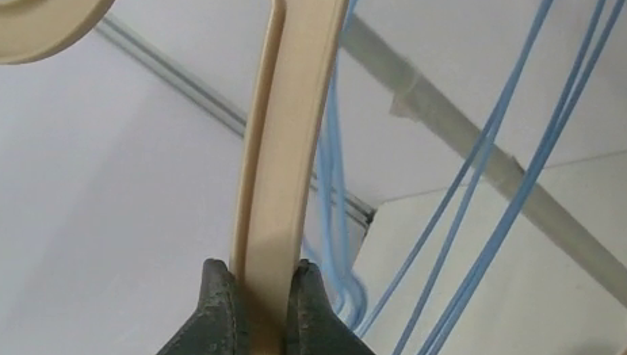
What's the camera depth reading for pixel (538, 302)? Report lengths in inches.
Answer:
around 25.8 inches
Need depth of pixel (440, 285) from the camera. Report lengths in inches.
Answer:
around 31.8 inches
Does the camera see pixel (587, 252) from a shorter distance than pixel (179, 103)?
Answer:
yes
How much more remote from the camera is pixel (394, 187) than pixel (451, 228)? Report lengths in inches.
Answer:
around 6.4 inches
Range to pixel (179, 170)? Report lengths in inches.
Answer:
around 38.1 inches
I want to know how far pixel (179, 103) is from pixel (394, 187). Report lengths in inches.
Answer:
around 15.4 inches
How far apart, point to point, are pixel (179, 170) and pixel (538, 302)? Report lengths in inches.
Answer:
around 23.1 inches
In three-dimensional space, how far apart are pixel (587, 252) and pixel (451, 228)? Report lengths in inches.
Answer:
around 15.0 inches
